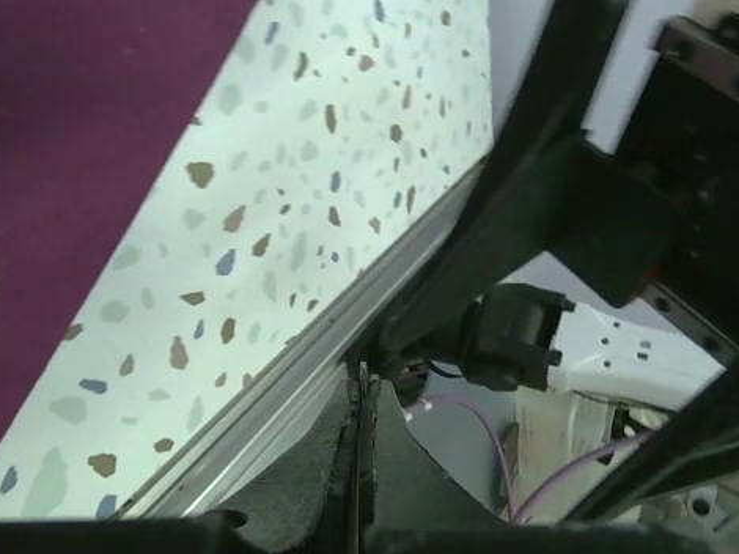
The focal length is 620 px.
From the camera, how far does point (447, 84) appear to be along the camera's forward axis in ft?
1.95

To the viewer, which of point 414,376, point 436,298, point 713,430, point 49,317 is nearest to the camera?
point 713,430

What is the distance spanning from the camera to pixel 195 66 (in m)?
0.32

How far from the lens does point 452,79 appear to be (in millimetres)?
603

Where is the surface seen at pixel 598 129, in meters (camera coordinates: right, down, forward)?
(0.266, -0.171, 0.700)

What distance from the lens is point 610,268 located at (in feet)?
0.69

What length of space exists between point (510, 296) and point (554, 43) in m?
0.36

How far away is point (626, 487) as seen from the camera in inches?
5.88

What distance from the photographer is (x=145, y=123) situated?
302 mm

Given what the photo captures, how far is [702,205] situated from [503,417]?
0.77m

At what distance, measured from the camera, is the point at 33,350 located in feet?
0.89

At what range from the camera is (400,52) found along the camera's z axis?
0.51m

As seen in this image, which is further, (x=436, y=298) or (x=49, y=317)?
(x=49, y=317)

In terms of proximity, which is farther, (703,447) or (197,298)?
(197,298)

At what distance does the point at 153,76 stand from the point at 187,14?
0.04 metres

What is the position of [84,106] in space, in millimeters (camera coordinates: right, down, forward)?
(-125, -75, 273)

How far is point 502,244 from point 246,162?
0.21m

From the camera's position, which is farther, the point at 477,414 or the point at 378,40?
the point at 477,414

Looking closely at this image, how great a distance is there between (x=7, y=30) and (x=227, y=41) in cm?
12.1

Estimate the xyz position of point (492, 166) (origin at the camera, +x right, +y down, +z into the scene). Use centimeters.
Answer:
(3.8, -3.4, 18.6)

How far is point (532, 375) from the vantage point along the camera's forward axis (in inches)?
19.31

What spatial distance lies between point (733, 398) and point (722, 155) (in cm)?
7.1

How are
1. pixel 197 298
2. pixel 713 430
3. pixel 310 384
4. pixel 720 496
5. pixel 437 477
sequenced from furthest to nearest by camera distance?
pixel 720 496 > pixel 310 384 > pixel 197 298 > pixel 713 430 > pixel 437 477
